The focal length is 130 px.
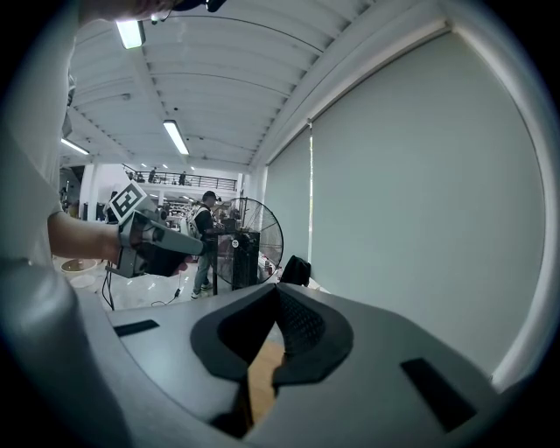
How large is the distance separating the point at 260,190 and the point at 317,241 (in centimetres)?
230.5

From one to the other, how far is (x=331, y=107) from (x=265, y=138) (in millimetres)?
1675

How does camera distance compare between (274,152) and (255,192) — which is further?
(255,192)

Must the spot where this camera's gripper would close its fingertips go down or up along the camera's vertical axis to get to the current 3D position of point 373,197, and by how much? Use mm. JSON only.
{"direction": "up", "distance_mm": 216}

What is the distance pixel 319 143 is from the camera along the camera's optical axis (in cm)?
138.6

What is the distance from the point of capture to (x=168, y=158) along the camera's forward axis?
10.210ft

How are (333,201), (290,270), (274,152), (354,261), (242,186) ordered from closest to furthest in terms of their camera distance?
1. (354,261)
2. (333,201)
3. (290,270)
4. (274,152)
5. (242,186)

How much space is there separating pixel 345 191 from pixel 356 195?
13.2 cm

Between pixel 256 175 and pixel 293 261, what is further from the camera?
pixel 256 175

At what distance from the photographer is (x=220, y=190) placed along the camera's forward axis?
13.330 feet

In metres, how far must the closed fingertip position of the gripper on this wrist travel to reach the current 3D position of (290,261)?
1.59

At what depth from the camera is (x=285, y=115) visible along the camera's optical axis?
170.5cm

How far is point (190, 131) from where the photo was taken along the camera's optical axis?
2.17 m

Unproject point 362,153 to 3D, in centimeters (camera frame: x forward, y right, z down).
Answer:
(88.2, 65.4, -52.6)

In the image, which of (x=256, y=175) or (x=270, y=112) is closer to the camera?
(x=270, y=112)

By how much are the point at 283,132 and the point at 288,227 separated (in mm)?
1563

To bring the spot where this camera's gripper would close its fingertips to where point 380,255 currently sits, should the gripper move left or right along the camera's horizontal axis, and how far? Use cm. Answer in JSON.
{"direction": "right", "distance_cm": 67.5}

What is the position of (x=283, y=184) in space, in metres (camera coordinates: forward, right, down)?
(2.237, 0.073, -0.622)

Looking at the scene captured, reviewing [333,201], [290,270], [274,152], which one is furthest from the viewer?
[274,152]

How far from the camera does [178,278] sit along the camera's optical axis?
220.0 cm

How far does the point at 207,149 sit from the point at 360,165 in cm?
356.3

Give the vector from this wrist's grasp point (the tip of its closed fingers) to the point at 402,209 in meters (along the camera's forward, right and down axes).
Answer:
(0.516, 0.733, -0.117)

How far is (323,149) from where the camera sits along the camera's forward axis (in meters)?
1.33

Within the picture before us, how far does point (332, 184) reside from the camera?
121.2 cm

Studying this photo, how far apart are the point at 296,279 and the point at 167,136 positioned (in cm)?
384.4

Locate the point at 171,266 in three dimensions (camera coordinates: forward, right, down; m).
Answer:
(0.201, -0.201, 0.086)

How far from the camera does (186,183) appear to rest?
12.066 feet
